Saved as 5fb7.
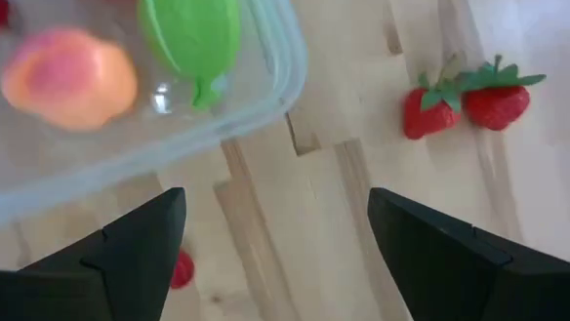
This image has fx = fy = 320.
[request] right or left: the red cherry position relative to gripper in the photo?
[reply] Left
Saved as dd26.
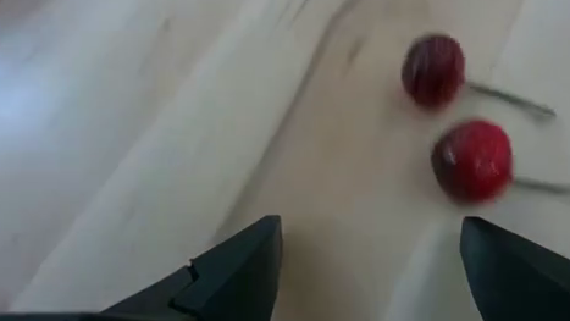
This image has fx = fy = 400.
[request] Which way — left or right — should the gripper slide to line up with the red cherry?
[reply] Right
